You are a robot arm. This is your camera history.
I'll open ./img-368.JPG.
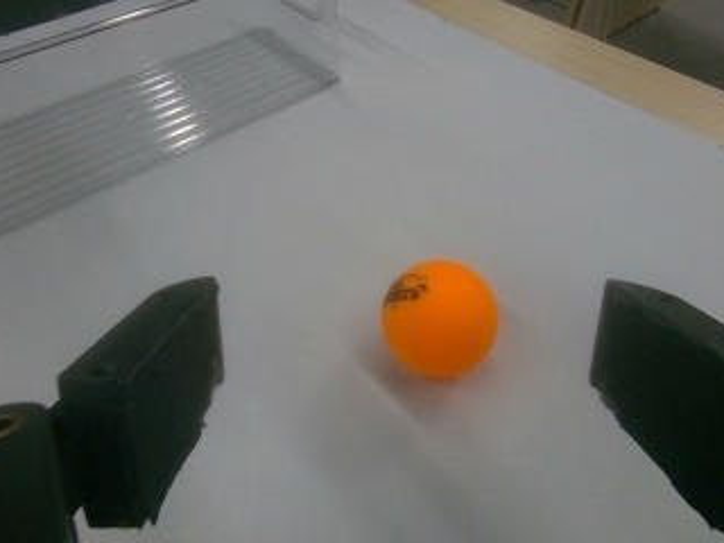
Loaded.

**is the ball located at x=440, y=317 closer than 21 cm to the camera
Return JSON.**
{"answer": true}

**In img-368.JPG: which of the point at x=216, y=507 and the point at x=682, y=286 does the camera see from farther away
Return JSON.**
{"answer": "point at x=682, y=286"}

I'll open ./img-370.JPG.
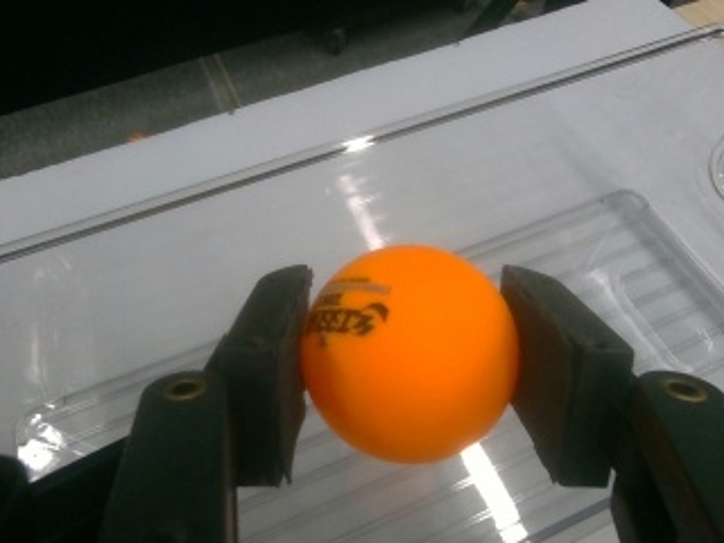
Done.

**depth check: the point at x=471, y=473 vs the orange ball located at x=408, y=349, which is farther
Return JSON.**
{"answer": "point at x=471, y=473"}

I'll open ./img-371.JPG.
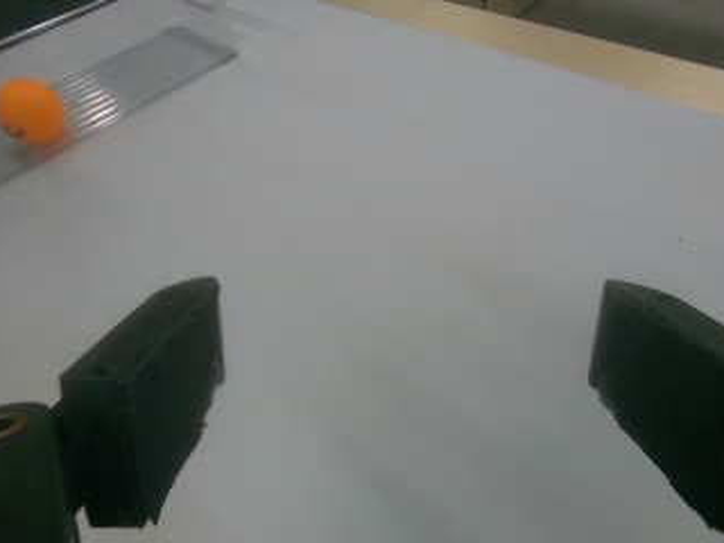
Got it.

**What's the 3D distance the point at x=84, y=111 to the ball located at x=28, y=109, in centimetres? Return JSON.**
{"answer_cm": 5.4}

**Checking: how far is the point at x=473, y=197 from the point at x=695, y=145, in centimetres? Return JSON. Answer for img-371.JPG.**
{"answer_cm": 13.7}

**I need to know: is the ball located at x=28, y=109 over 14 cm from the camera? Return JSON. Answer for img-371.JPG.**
{"answer": true}

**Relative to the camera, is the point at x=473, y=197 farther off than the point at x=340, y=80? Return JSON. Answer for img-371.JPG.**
{"answer": false}

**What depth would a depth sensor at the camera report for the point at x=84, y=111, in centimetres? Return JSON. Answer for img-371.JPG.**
{"answer_cm": 36.2}

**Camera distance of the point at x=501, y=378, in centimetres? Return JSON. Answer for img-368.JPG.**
{"answer_cm": 18.4}

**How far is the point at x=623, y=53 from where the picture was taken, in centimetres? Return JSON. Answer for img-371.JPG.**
{"answer_cm": 39.2}

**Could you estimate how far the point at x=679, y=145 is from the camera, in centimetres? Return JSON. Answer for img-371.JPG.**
{"answer_cm": 28.7}

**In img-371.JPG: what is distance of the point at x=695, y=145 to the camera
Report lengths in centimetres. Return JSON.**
{"answer_cm": 28.6}

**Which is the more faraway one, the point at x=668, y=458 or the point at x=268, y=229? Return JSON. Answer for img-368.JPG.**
{"answer": "point at x=268, y=229"}

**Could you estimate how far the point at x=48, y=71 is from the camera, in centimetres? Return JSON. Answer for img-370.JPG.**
{"answer_cm": 107.6}

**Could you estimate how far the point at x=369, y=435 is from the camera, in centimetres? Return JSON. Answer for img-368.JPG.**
{"answer_cm": 17.1}

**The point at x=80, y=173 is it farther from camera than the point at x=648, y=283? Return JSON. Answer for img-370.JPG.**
{"answer": true}

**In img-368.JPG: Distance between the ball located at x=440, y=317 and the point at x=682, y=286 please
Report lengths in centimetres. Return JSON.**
{"answer_cm": 12.4}

